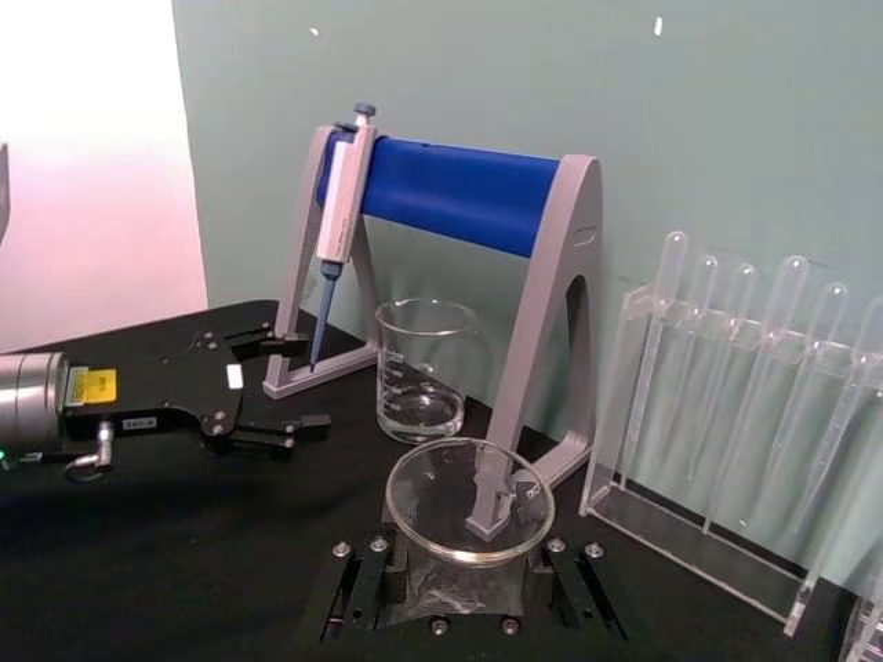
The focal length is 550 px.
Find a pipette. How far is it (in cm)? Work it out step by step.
Location: (351, 159)
Edge pixels: (312, 369), (362, 103)
Apparent span = sqrt((362 - 312)^2 + (369 - 103)^2) = 271 px
Physical span ≈ 23.8 cm
Distance from the camera = focal length * physical span / apparent span = 550 * 23.8 / 271 = 48.3 cm
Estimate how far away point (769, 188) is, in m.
0.355
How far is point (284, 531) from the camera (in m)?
0.397
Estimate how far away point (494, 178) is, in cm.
39.4
